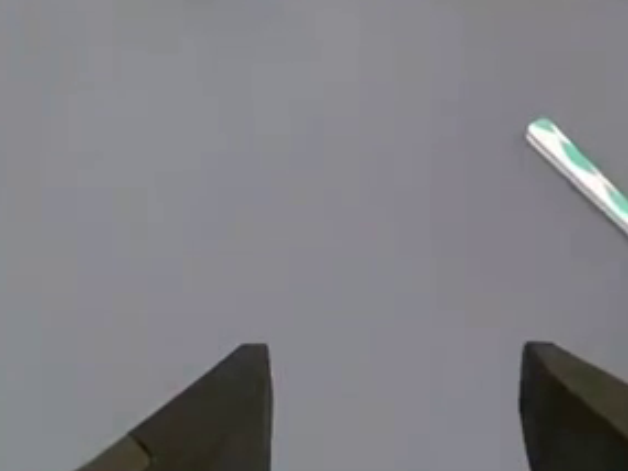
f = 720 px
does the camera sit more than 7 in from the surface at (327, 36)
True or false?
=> True
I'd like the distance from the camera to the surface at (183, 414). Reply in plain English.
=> The surface at (183, 414) has a depth from the camera of 0.081 m.
